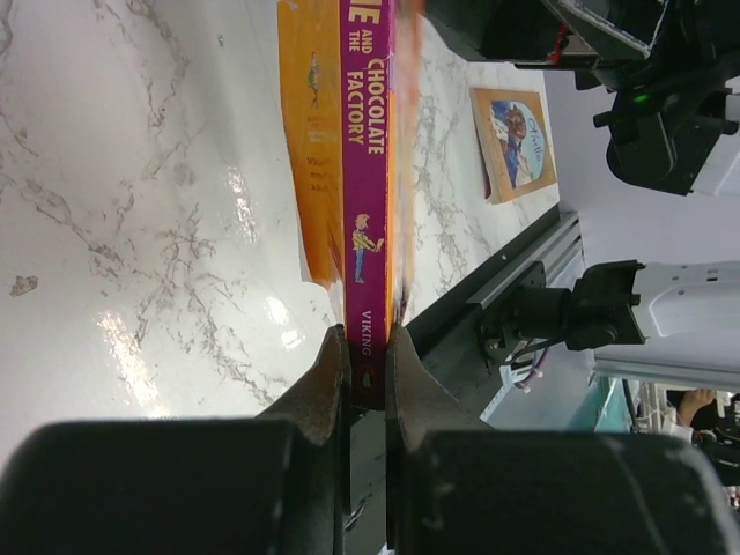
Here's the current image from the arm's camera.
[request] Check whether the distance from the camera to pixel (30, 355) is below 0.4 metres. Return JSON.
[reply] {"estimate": true}
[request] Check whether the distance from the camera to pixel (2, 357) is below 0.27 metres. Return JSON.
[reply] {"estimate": true}
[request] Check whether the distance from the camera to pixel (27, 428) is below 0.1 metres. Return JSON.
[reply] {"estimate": false}
